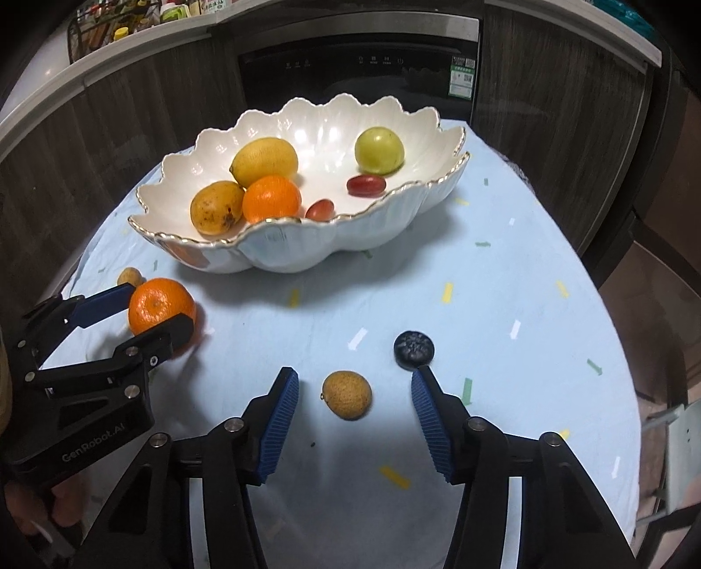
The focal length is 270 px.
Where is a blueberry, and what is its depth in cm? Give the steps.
Location: (413, 348)
Opposite edges: (394, 357), (432, 342)
Span in the image = sqrt((432 - 394)^2 + (357 - 342)^2) = 41 px
True span: about 2.1 cm
Distance = focal length * true span / span in the image = 270 * 2.1 / 41 = 13.8 cm
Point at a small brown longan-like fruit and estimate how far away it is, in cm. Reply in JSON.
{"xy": [346, 394], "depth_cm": 11.3}
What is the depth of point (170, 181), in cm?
19.9
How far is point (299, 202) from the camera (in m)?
0.19
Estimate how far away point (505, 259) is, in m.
0.17
